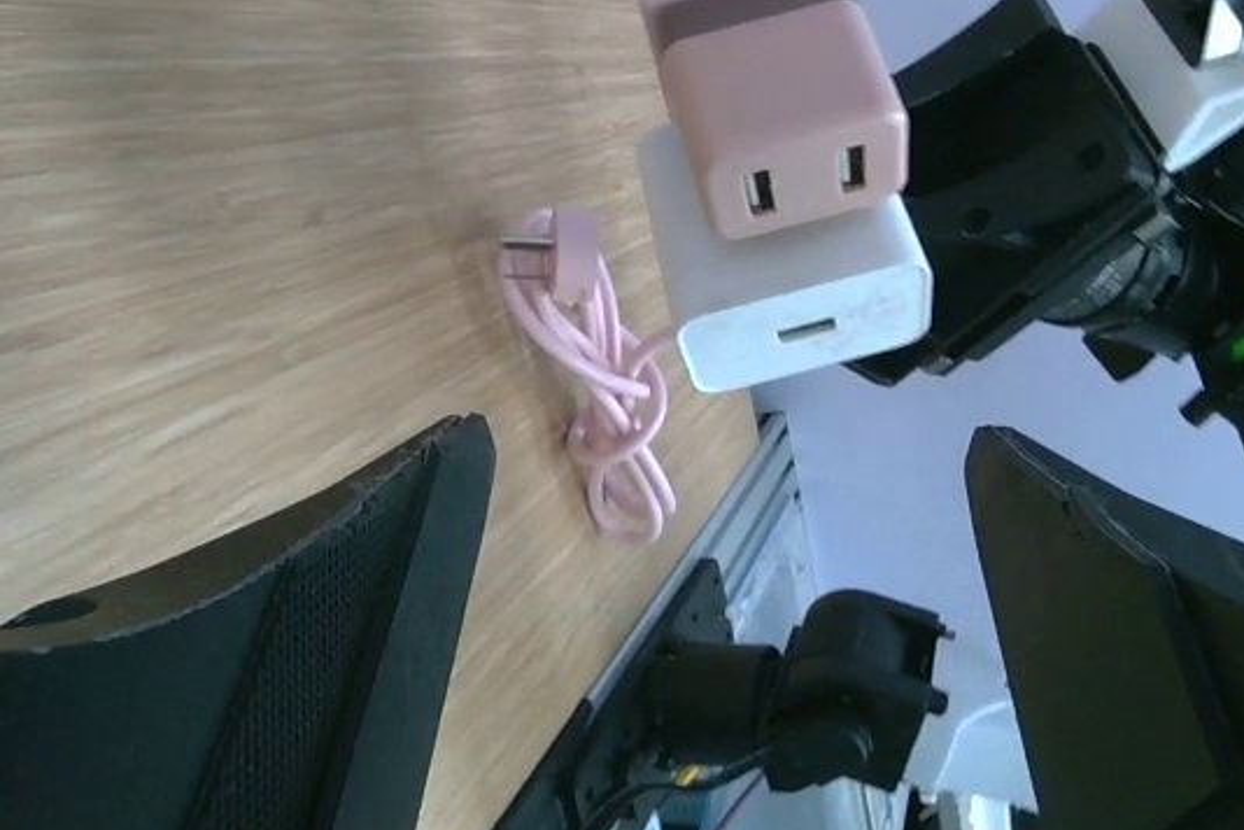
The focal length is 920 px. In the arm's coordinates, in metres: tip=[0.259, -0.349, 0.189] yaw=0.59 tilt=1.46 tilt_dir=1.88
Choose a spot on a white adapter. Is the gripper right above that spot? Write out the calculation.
White adapter: pixel (809, 297)
Spot straight below the gripper: (12, 524)
Gap right in the image ~ 0.024 m
Gap up in the image ~ 0.037 m
Image right, in the arm's axes = (cos(yaw), sin(yaw)) = (cos(0.59), sin(0.59)) = (0.831, 0.556)
Image up, in the arm's axes = (-sin(yaw), cos(yaw)) = (-0.556, 0.831)
Move = gap right * image right + gap up * image up = 0.024 * (0.831, 0.556) + 0.037 * (-0.556, 0.831) = (-0.001, 0.044) m
New position = tip + move = (0.259, -0.349) + (-0.001, 0.044) = (0.258, -0.305) m
Distance to move = sqrt((-0.001)**2 + 0.044**2) = 0.044 m
Lined up (within 0.02 m)? 0.044 >= 0.02, so no
